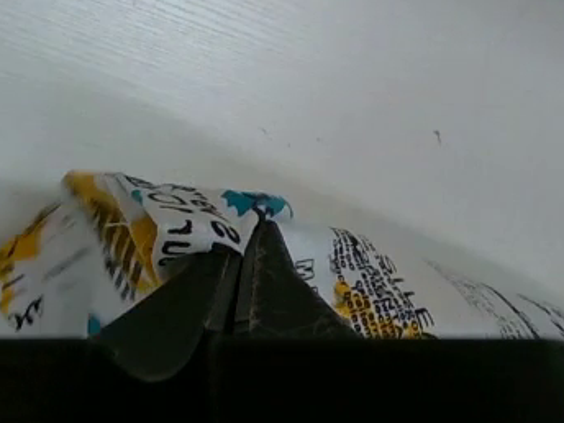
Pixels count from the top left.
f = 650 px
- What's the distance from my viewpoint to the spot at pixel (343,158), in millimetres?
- Roughly 422 mm.
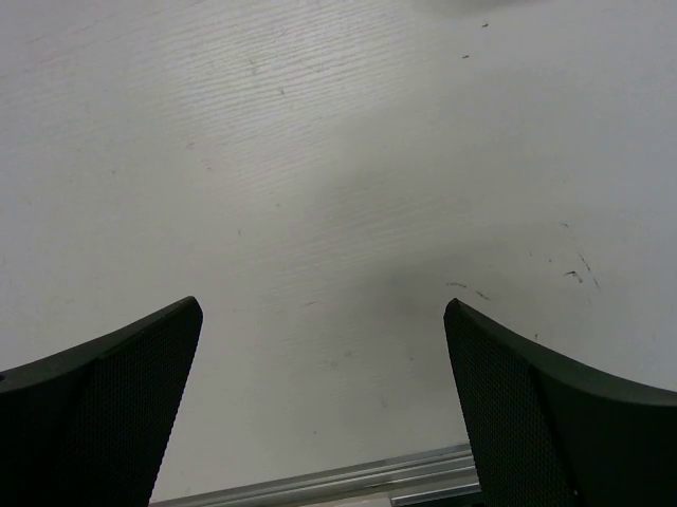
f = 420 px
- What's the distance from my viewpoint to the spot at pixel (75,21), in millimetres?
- Roughly 283 mm.
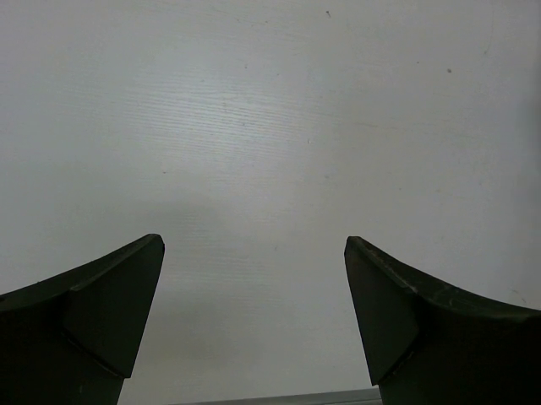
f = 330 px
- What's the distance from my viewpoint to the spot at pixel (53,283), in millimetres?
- Roughly 89 mm.
